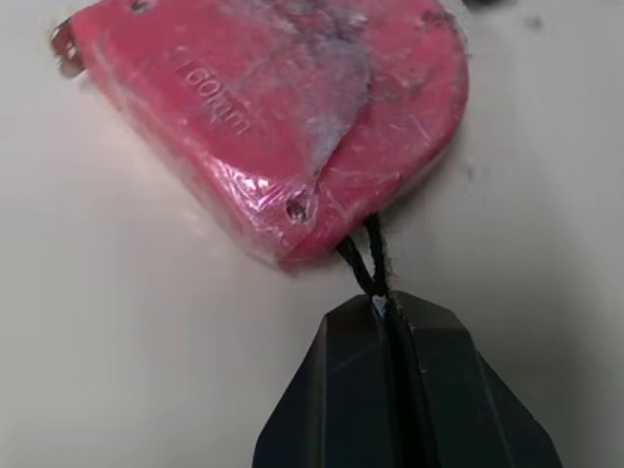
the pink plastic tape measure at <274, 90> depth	98 millimetres
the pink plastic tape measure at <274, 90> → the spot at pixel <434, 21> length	34 millimetres
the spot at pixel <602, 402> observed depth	101 millimetres
